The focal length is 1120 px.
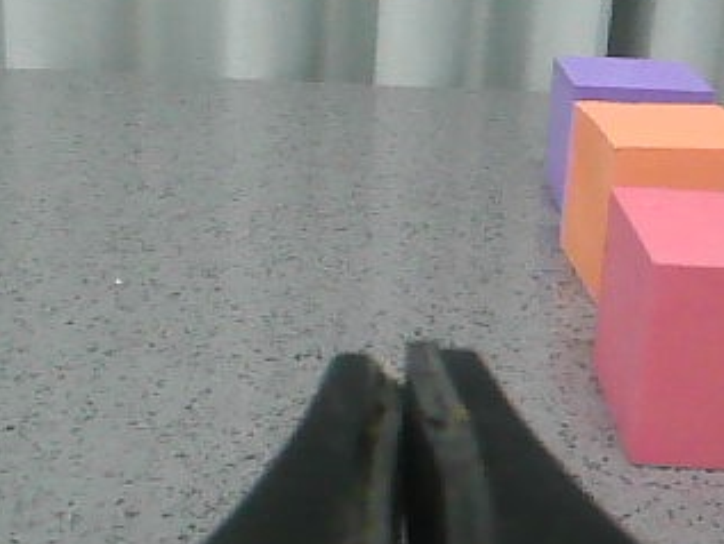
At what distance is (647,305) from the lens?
29.6 centimetres

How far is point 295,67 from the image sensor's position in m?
0.72

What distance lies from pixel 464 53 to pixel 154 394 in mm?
440

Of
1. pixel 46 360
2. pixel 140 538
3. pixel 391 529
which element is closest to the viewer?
pixel 391 529

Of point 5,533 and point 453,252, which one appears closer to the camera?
point 5,533

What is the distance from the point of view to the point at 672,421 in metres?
0.30

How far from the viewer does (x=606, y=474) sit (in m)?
0.31

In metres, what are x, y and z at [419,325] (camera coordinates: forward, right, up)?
(0.385, 0.020, -0.018)

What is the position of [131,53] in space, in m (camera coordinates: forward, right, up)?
(0.729, -0.151, 0.143)

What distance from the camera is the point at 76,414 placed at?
1.066 ft

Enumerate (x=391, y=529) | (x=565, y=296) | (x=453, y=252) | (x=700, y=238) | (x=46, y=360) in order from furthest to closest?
(x=453, y=252) > (x=565, y=296) > (x=46, y=360) > (x=700, y=238) > (x=391, y=529)

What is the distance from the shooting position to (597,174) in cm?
40.3

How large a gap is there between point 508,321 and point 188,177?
7.60 inches

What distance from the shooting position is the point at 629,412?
31.2 cm

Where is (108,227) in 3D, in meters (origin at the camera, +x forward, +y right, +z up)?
(0.457, -0.102, 0.018)

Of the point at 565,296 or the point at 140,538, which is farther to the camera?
the point at 565,296

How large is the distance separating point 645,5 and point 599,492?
1.593 ft

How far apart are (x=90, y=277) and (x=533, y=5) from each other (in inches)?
15.66

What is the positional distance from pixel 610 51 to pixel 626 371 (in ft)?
1.50

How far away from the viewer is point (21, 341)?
364 mm

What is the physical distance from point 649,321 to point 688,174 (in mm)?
108

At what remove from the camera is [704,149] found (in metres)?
0.38

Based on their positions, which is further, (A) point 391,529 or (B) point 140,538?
(B) point 140,538
